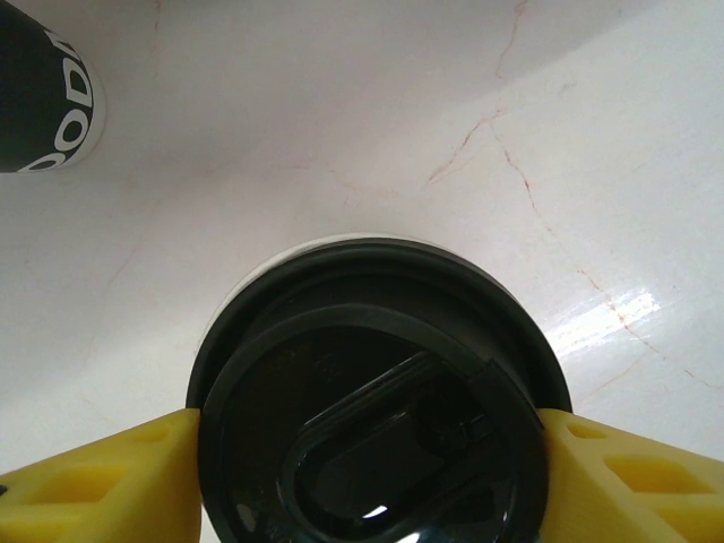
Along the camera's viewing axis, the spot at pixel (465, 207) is 8.1in out.
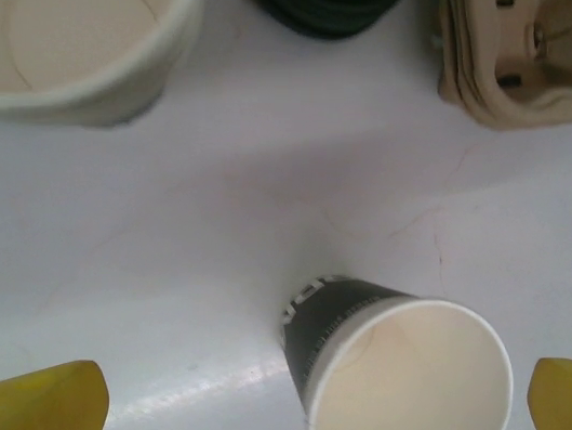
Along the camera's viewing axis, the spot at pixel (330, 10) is 8.1in out.
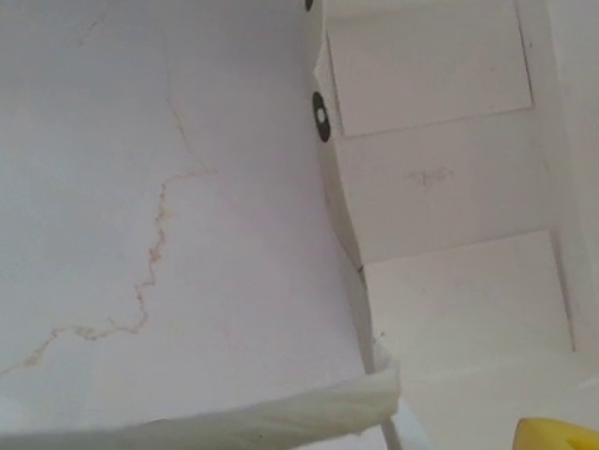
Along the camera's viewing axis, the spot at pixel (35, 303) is 13.3in out.
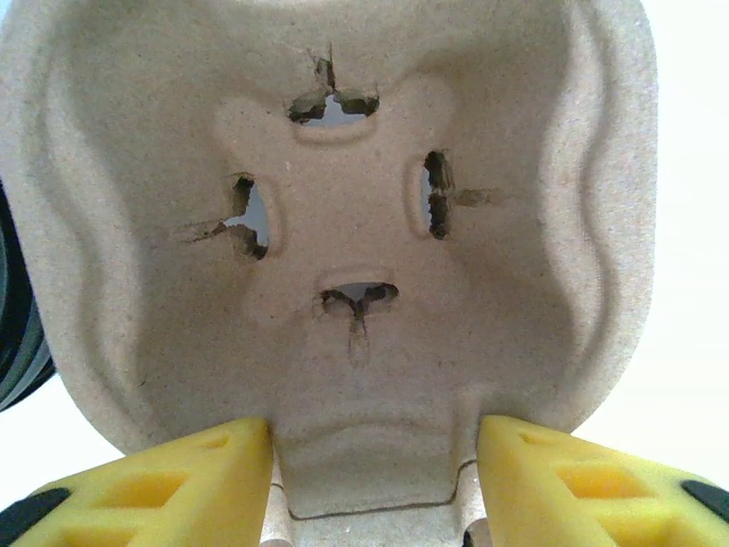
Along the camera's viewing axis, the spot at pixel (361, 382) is 3.6in out.
